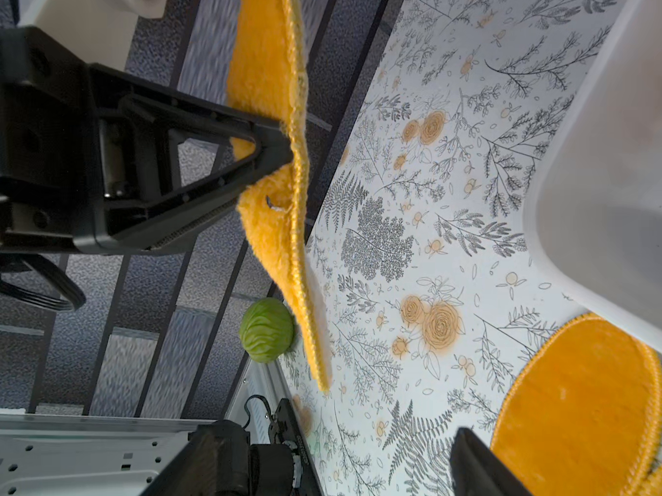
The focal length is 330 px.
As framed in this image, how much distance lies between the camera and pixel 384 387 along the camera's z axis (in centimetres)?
34.0

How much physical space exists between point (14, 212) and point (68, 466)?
322 millimetres

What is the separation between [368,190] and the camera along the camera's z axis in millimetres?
470

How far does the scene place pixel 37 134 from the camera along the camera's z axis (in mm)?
113

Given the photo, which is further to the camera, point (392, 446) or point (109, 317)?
point (109, 317)

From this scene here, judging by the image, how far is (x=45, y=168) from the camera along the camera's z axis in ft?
0.373

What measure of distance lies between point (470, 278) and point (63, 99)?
0.935 feet

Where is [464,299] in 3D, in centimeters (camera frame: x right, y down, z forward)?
(11.7, 4.3, 28.6)

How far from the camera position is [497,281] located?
0.265m

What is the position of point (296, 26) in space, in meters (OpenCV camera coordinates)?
(-0.013, -0.079, 0.129)

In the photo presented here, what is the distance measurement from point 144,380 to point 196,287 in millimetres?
221

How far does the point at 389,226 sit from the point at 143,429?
65.2cm

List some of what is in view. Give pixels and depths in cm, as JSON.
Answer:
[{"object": "green cabbage", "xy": [266, 329], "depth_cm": 51.4}]

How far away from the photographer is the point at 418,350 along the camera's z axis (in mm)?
315

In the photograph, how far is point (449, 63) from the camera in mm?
392

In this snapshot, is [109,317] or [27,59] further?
[109,317]

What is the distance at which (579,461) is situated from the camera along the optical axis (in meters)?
0.186

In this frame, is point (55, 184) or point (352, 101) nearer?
point (55, 184)
